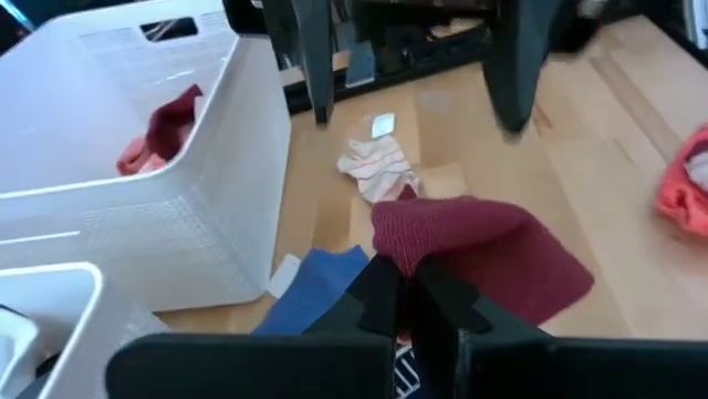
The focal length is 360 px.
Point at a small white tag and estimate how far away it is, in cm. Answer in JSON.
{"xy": [285, 273], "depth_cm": 40.9}
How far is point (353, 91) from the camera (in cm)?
59.7
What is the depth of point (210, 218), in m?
0.284
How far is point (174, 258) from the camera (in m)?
0.312
